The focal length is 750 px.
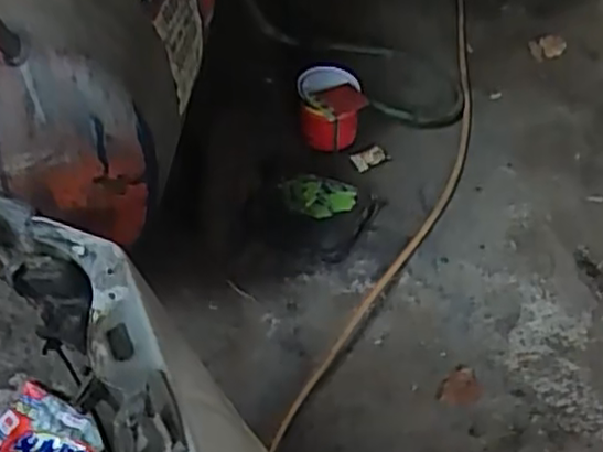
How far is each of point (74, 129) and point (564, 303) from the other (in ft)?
1.744

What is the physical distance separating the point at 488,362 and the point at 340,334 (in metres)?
0.155

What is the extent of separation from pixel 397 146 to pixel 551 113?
0.219 meters

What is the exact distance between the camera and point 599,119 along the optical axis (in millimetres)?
984

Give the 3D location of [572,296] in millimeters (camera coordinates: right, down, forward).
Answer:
(294, 76, 795)

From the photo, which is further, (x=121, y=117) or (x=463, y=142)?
(x=463, y=142)

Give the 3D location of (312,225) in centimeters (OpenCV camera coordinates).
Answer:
(1.4, 0.2, 83.2)

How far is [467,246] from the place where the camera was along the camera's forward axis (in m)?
0.823

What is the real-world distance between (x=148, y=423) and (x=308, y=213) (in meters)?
0.674

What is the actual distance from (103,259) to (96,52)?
0.308 m

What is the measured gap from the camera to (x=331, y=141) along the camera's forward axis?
0.912m

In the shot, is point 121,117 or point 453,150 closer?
point 121,117

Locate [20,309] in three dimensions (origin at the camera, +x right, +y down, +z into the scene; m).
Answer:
(-0.279, 0.086, 0.768)

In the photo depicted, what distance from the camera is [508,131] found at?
0.951m

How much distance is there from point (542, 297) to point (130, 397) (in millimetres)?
679

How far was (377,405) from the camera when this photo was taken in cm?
73.1

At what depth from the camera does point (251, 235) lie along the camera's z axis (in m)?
0.841

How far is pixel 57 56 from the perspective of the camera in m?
0.472

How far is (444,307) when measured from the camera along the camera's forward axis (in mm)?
792

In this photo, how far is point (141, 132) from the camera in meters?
0.525
